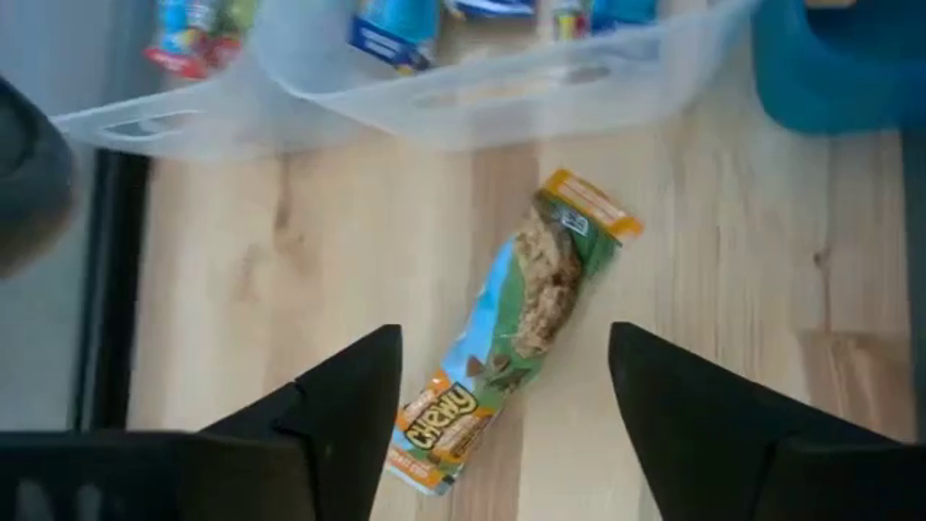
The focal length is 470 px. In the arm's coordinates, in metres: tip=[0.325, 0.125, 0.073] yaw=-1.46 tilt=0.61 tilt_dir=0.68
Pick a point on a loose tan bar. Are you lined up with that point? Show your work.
Loose tan bar: pixel (510, 332)
Where the gripper would land if it went straight down: (566, 343)
Offset right in the image ≈ -0.017 m
Offset up in the image ≈ 0.005 m
Image right, in the arm's axes = (cos(yaw), sin(yaw)) = (cos(-1.46), sin(-1.46)) = (0.111, -0.994)
Image up, in the arm's axes = (-sin(yaw), cos(yaw)) = (0.994, 0.111)
Move = offset right × image right + offset up × image up = -0.017 × (0.111, -0.994) + 0.005 × (0.994, 0.111) = (0.003, 0.017) m
Goal = tip + move = (0.325, 0.125) + (0.003, 0.017) = (0.328, 0.142) m
Distance to move = √(0.003² + 0.017²) = 0.017 m
Lined up (within 0.02 m)? 0.017 < 0.02, so yes
